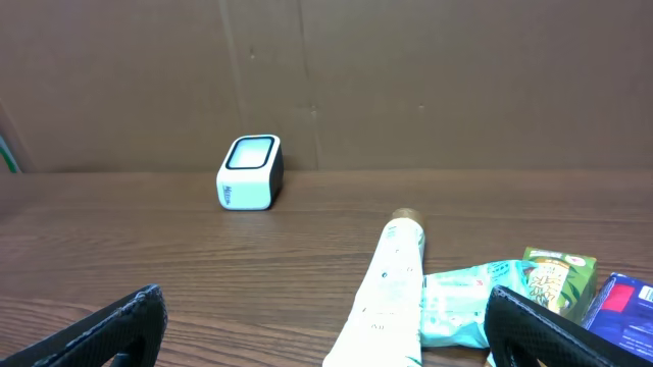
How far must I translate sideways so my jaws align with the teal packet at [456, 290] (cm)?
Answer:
The arm's lateral step to align the jaws with the teal packet at [456, 290] is 11.8 cm right.
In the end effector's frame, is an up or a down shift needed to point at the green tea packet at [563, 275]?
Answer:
In the gripper frame, pointing straight at the green tea packet at [563, 275] requires the gripper to move down.
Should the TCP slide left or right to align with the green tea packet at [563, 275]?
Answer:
To reach the green tea packet at [563, 275], the hand has to go right.
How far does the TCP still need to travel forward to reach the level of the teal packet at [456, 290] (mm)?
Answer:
The approach-axis offset between the TCP and the teal packet at [456, 290] is 157 mm.
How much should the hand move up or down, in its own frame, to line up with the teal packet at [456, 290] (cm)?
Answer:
In the gripper frame, the vertical correction needed to align with the teal packet at [456, 290] is 13.9 cm down.
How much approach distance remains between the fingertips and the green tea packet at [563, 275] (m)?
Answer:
Measured along the approach axis, the fingertips are short of the green tea packet at [563, 275] by 0.138 m.
